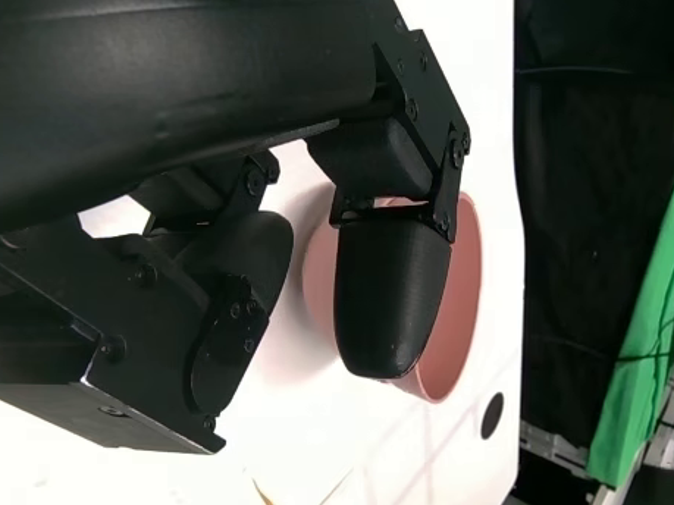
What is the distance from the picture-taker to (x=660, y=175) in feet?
2.615

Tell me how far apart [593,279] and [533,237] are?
0.122 meters

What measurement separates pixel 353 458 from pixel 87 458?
233mm

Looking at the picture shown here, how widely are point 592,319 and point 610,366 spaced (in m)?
0.099

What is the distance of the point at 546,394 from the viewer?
112.2 centimetres

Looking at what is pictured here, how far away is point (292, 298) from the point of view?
0.353 m

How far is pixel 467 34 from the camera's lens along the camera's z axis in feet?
1.453

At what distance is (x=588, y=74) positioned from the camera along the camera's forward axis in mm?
772

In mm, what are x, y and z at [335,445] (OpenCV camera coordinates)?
(0, 142, 428)

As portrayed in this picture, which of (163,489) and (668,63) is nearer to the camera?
(163,489)

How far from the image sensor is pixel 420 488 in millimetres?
567

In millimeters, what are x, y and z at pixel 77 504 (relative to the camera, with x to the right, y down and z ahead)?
(-115, 113, 268)

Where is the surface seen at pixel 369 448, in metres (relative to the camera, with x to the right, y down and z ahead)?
(0.027, 0.158, 0.468)

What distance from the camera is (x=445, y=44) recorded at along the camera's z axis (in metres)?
0.421

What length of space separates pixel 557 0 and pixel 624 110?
179 millimetres

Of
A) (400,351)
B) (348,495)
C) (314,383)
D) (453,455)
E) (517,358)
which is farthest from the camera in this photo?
(517,358)

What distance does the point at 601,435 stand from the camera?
1069 millimetres

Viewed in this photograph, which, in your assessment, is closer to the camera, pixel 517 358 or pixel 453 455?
pixel 453 455

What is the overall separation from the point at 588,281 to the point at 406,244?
2.964 feet

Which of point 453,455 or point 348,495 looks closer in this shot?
point 348,495

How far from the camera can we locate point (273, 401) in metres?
0.360

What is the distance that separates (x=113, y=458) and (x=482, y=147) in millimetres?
375

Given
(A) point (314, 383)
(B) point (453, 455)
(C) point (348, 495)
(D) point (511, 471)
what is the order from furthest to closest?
(D) point (511, 471) → (B) point (453, 455) → (C) point (348, 495) → (A) point (314, 383)
